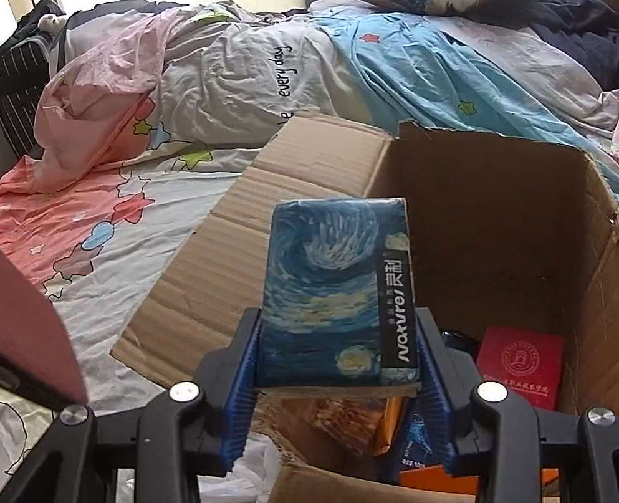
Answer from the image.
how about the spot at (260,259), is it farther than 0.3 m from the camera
no
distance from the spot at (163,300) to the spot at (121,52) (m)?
0.671 m
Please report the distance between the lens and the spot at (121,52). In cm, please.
61.6 cm
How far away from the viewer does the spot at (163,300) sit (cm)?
17.7 cm
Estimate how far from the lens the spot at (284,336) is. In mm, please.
103 mm
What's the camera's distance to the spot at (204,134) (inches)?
23.9 in
